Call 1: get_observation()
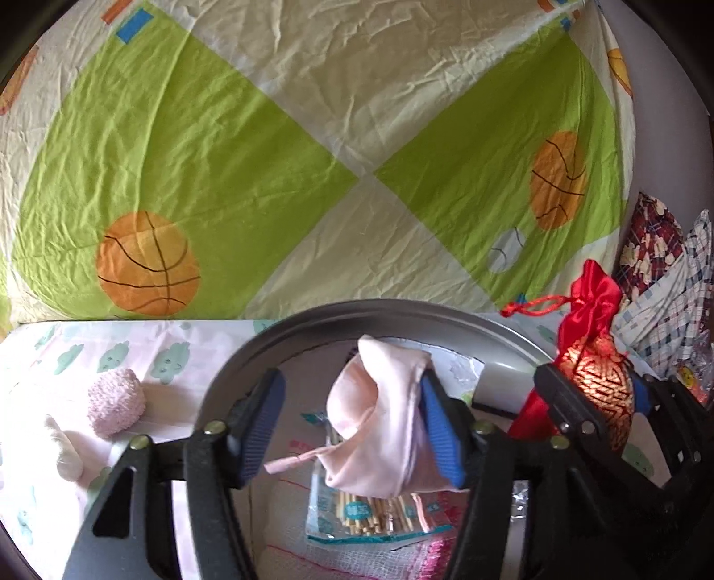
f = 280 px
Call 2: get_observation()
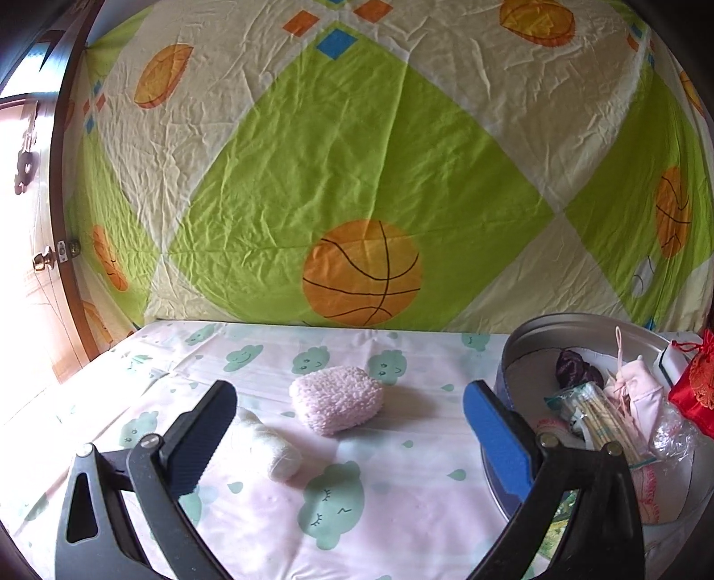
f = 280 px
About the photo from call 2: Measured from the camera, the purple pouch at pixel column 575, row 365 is 191 mm away.
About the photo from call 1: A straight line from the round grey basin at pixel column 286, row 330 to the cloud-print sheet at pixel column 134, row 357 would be 208 mm long.
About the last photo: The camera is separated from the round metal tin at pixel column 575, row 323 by 237 mm.
